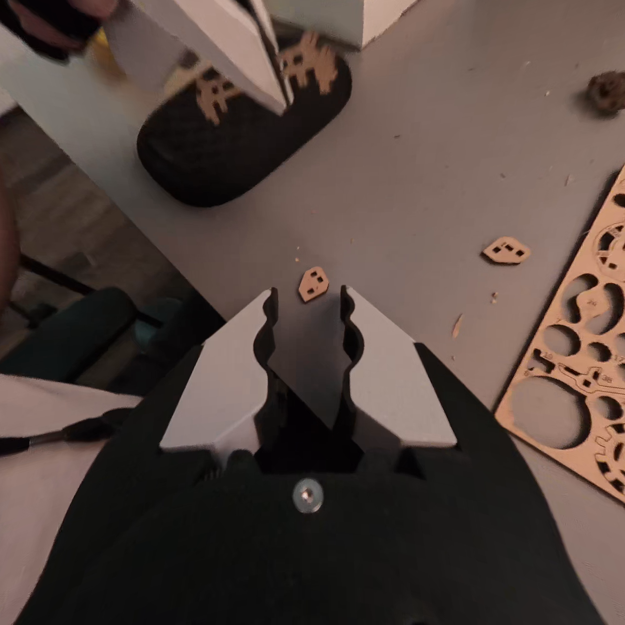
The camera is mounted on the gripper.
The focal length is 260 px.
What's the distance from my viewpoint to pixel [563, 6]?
I'd estimate 22.3 centimeters.
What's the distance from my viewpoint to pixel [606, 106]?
I'd estimate 17.5 centimeters.
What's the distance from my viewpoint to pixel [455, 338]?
I'd estimate 14.2 centimeters.
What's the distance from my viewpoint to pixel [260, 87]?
I'd estimate 10.9 centimeters.
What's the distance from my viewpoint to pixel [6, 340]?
I'd estimate 107.3 centimeters.
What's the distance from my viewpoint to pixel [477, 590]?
I'd estimate 3.9 centimeters.
